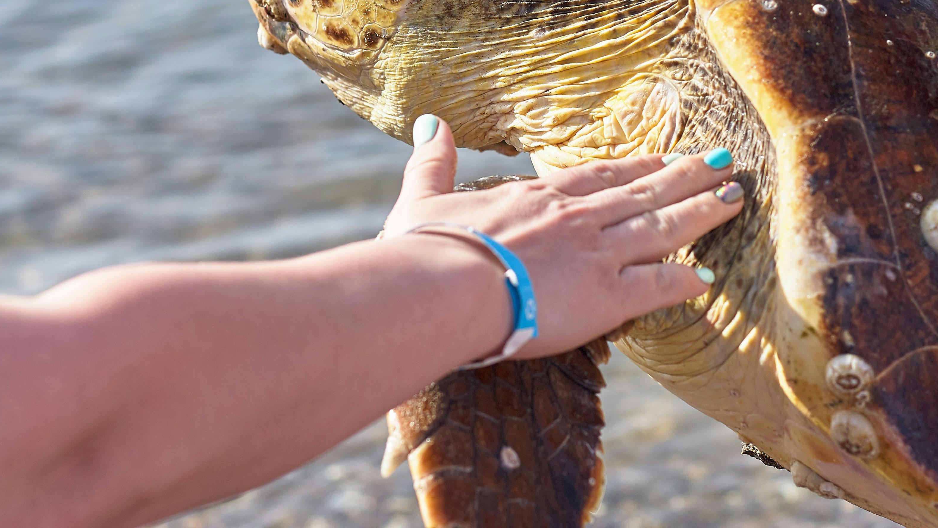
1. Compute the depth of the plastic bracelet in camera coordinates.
60 centimeters
